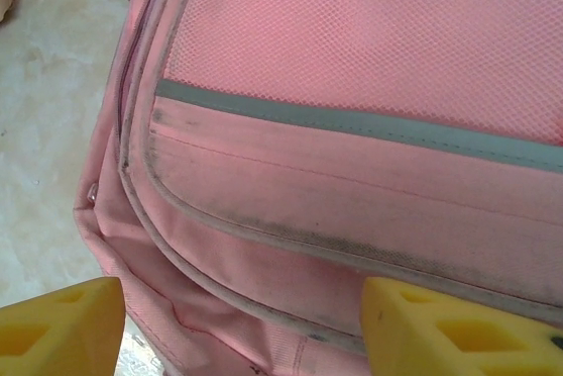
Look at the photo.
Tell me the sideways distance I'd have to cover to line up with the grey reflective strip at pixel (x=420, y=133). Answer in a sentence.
The left-right offset of the grey reflective strip at pixel (x=420, y=133) with respect to the end effector is 0.066 metres to the right.

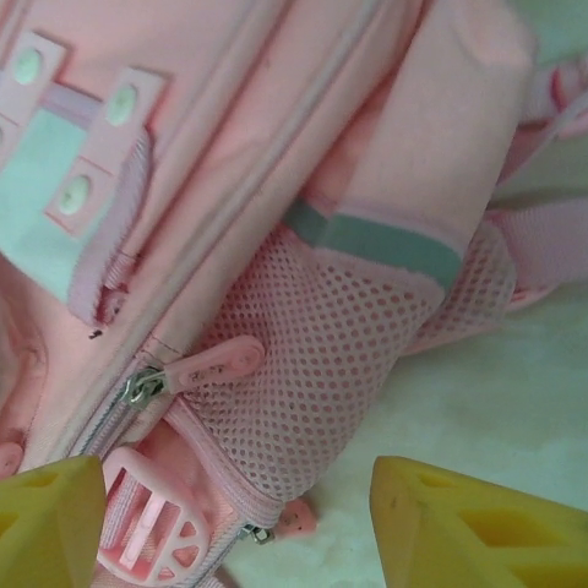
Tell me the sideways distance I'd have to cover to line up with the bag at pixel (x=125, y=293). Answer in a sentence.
The left-right offset of the bag at pixel (x=125, y=293) with respect to the end effector is 0.034 metres to the left.

